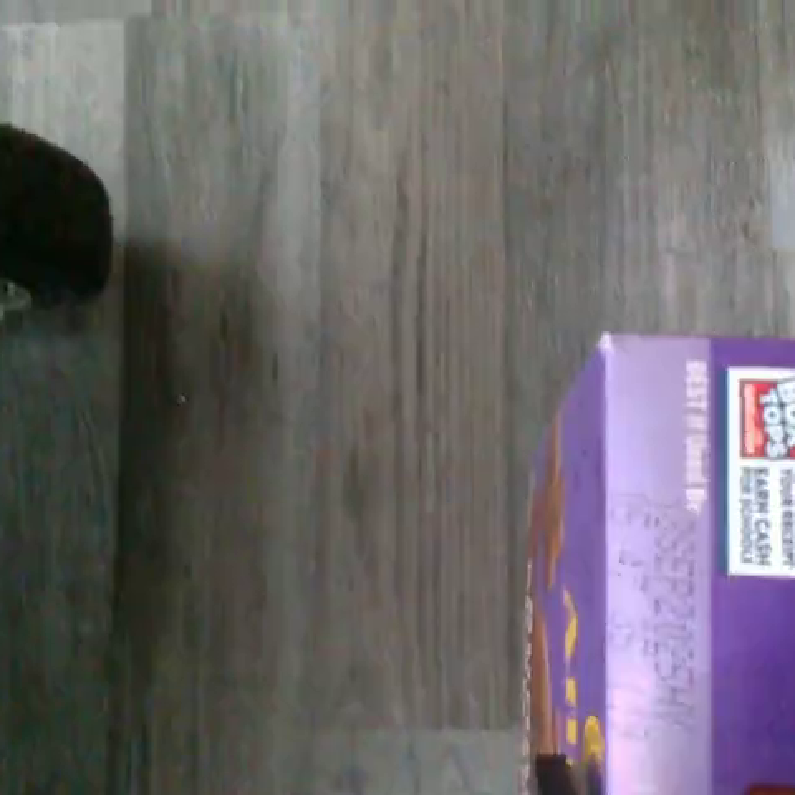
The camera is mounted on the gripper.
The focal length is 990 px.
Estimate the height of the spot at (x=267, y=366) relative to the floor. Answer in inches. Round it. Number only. 0
